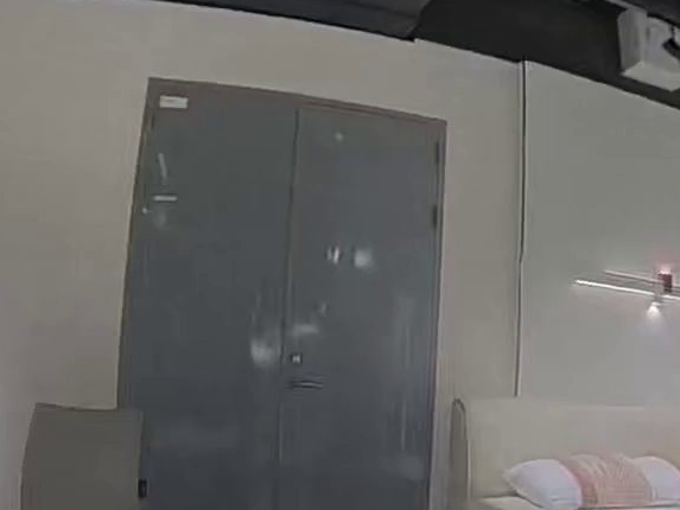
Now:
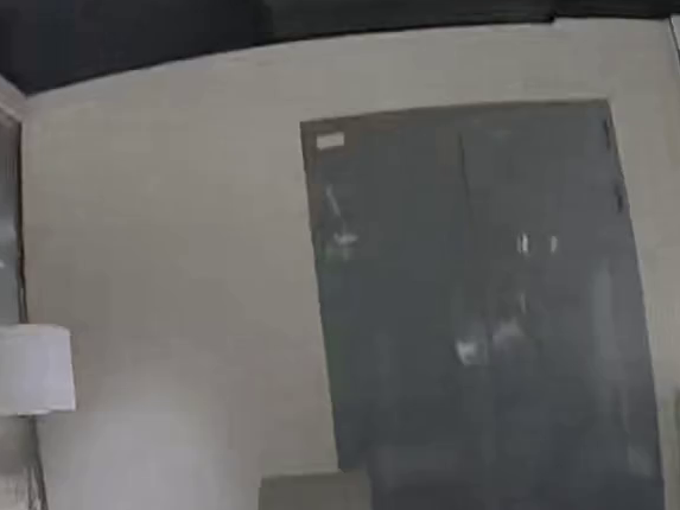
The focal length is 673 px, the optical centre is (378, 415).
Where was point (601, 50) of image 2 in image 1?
[450, 76]
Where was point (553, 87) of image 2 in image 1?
[397, 99]
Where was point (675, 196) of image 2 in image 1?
[489, 222]
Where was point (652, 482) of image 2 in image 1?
[419, 485]
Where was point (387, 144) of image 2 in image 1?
[226, 117]
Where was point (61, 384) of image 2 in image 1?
out of view
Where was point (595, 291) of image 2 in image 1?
[393, 295]
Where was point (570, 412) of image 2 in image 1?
[349, 404]
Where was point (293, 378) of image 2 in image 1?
[87, 325]
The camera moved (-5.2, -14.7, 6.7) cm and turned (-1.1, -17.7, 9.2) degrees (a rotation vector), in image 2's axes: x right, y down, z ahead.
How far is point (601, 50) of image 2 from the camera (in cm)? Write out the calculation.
Same point in image 1: (450, 76)
Lens distortion: too large to triangulate
Depth by eye ≈ 284.0 cm
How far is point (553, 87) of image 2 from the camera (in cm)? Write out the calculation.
Same point in image 1: (397, 99)
Lens distortion: too large to triangulate
Depth by eye ≈ 284.3 cm
